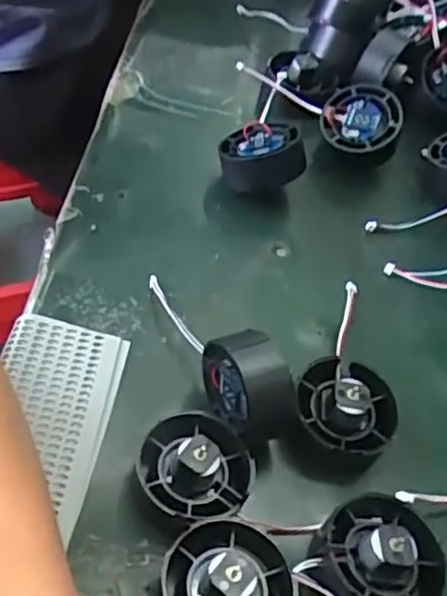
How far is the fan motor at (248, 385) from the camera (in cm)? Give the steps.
Opposite edges: (252, 329), (253, 441)
Actual size ≈ 5.5 cm
Size in the image = √((253 − 252)² + (441 − 329)²) = 112 px
Focal length ≈ 690 px
Distance from the camera = focal length × actual size ÷ size in the image = 690 × 5.5 ÷ 112 = 33.9 cm
